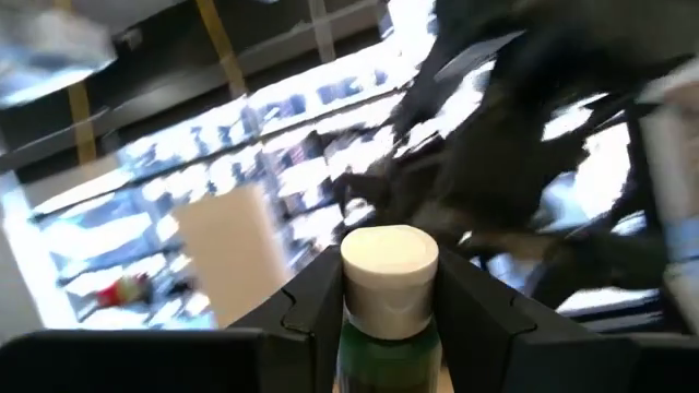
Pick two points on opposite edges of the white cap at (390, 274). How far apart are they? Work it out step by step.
Real size ≈ 3.1 cm
Opposite edges: (387, 226), (396, 339)
Apparent size = √((396 − 387)² + (339 − 226)²) = 113 px
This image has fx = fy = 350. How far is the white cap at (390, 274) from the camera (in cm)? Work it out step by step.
Distance from the camera = focal length × real size ÷ apparent size = 350 × 3.1 ÷ 113 = 9.6 cm
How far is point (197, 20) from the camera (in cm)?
332.1
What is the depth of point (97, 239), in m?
4.023
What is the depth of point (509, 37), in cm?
18.9
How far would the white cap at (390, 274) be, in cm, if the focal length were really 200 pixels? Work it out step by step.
Distance from the camera = focal length × real size ÷ apparent size = 200 × 3.1 ÷ 113 = 5.5 cm
